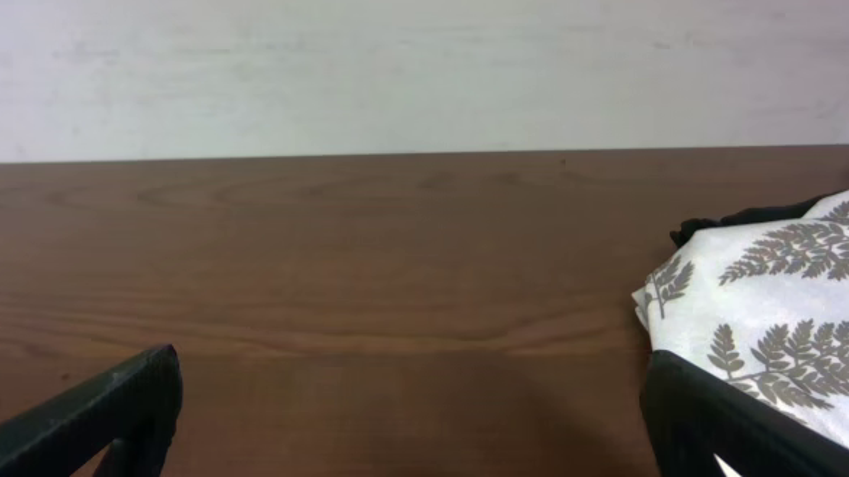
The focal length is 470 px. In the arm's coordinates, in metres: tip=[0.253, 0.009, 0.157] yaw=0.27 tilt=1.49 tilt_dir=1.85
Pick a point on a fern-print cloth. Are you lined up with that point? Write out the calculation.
Fern-print cloth: at (757, 304)
Going straight down, the gripper lands: below the picture
Error right in the picture: about 0.179 m
Error up in the picture: about 0.132 m
Picture right, in the arm's axes = (cos(yaw), sin(yaw)) = (cos(0.27), sin(0.27)) = (0.964, 0.267)
Picture up, in the arm's axes = (-sin(yaw), cos(yaw)) = (-0.267, 0.964)
Move = error right * picture right + error up * picture up = 0.179 * (0.964, 0.267) + 0.132 * (-0.267, 0.964) = (0.137, 0.175) m
New position = tip + move = (0.253, 0.009) + (0.137, 0.175) = (0.390, 0.184) m
Length of the move = sqrt(0.137^2 + 0.175^2) = 0.222 m
Lined up (within 0.02 m)? 0.222 >= 0.02, so no
